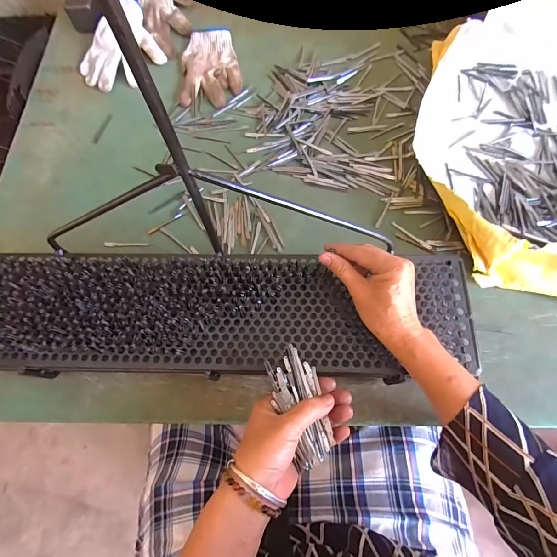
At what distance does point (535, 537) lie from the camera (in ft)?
0.84

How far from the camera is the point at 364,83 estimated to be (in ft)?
2.00

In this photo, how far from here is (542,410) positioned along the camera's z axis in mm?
412

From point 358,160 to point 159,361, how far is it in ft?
1.40

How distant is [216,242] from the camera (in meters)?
0.41

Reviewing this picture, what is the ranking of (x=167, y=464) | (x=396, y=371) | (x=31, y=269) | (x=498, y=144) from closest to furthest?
(x=396, y=371) → (x=31, y=269) → (x=167, y=464) → (x=498, y=144)

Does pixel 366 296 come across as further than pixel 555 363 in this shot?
No

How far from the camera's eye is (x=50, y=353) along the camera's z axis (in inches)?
15.08

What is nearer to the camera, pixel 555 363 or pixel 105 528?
pixel 555 363

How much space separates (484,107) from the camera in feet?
1.90

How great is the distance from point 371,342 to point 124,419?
32.1 cm

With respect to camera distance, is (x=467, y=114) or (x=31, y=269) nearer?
(x=31, y=269)

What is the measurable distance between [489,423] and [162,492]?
405 mm

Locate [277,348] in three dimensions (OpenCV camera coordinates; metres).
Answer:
(-0.001, 0.079, 0.376)

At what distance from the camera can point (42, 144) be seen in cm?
57.6

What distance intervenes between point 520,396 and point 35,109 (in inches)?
35.59

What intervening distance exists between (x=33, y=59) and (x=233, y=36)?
0.39m

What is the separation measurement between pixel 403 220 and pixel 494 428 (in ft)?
1.02

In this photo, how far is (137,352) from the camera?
37.7 centimetres

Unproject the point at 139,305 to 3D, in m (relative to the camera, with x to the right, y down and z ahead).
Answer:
(-0.163, 0.032, 0.391)

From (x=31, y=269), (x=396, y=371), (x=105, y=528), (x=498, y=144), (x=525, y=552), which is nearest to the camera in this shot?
(x=525, y=552)

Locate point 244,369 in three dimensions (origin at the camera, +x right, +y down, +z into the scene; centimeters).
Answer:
(-3.8, 10.2, 37.3)

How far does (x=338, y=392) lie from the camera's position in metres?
0.34
